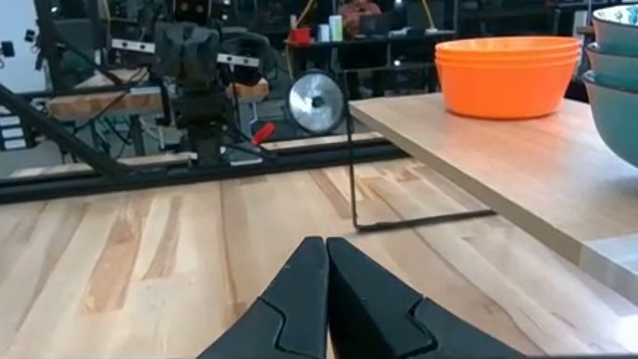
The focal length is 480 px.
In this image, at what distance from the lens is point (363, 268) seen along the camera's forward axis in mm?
87

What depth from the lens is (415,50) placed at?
176.88 inches

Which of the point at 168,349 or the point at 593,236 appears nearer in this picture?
the point at 593,236

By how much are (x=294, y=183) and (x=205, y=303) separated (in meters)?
0.315

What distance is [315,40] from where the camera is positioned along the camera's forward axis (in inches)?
168.04

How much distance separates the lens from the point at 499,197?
26.2 cm

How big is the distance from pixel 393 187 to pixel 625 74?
45.7 centimetres

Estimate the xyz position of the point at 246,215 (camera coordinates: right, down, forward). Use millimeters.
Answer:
(-95, 46, 613)

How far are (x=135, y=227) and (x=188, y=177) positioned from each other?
16.4cm

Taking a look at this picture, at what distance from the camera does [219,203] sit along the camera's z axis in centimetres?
65.5

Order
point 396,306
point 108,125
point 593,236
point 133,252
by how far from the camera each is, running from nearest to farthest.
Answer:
1. point 396,306
2. point 593,236
3. point 133,252
4. point 108,125

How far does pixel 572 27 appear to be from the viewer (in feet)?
14.031

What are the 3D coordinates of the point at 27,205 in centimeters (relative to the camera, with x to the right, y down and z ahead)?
(-43.8, 3.9, 68.4)

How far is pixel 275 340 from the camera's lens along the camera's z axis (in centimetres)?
6.1

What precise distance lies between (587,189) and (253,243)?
35.9cm

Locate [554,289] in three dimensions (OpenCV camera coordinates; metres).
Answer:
(0.207, 0.097, 0.432)

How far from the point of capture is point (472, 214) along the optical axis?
1.926ft

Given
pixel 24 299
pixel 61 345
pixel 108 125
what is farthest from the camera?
pixel 108 125

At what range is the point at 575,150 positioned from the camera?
0.324 m

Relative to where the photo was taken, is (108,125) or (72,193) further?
(108,125)

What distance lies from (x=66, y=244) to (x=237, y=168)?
0.283 meters

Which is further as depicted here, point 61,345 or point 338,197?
point 338,197

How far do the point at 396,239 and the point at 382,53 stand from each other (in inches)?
161.87
